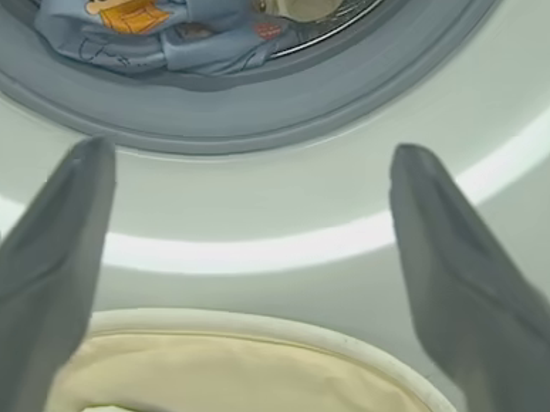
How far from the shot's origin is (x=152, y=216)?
17.24 inches

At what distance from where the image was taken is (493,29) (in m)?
0.35

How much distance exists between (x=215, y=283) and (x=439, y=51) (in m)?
0.20

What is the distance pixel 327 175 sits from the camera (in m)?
0.41

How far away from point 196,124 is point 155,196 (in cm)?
5.6

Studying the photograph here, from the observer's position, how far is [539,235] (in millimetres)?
414

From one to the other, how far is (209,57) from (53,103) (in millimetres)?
99

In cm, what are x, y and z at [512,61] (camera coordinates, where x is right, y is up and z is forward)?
(12.4, 7.5, 35.9)

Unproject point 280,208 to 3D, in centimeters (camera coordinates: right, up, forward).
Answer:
(0.2, -0.1, 43.1)

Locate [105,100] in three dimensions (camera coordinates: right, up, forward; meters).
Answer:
(-0.098, 0.061, 0.395)

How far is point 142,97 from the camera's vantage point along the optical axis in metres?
0.41

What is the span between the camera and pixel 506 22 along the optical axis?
1.133 ft

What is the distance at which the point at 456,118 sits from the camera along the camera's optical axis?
38.4 centimetres

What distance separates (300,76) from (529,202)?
0.482 ft

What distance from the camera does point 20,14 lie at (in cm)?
38.5

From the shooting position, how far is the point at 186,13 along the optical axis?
417 mm
